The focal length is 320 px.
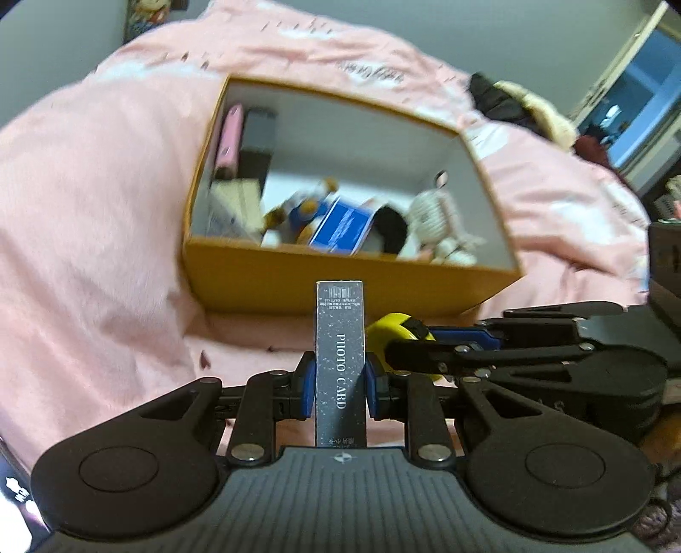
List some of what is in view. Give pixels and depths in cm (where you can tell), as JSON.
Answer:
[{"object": "orange box", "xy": [341, 276]}, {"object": "upright photo card box", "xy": [341, 340], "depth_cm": 14.1}, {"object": "pink bed cover", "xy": [98, 238], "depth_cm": 13.3}]

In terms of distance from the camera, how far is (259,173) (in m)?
0.305

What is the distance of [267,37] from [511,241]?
2.197 ft

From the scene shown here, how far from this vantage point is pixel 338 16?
1.368 metres

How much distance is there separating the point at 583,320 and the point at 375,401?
5.02 inches

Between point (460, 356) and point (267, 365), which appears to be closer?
point (460, 356)

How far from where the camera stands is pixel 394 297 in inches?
11.24

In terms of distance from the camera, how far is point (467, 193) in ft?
1.175

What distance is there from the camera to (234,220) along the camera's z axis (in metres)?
0.198

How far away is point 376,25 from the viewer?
141.7 centimetres

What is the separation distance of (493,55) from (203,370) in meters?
2.289

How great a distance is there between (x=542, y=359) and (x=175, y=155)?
286mm

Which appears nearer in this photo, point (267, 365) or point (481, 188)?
point (267, 365)

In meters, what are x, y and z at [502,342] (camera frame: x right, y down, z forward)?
(0.101, 0.036, 0.181)

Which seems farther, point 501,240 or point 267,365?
point 501,240

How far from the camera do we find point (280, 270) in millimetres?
218

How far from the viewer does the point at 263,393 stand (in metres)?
0.090

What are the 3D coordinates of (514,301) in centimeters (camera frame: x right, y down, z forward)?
(19.6, 1.9, 32.5)
